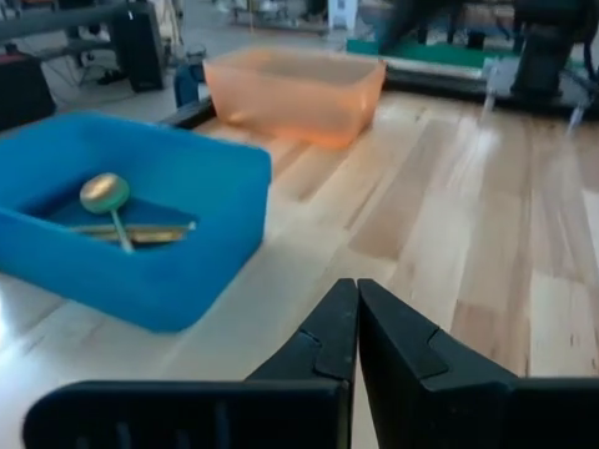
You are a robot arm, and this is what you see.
Depth of pixel (437, 36) from the viewer? Round it. Tell me briefly.
Depth: 5 ft.
What's the 3D distance pixel (315, 24) to pixel (73, 41)? Round it. Tell me briefly.
approx 9 ft
What is the distance between the camera and pixel (73, 41)? Round it. Tell me briefly.
Somewhere near 11 ft.
how about pixel (315, 24), is it farther than 30 ft from the camera
Yes or no?
No
Distance of pixel (209, 309) relative to pixel (116, 38)? Round it. Tell me briefly.
I get 12 ft.
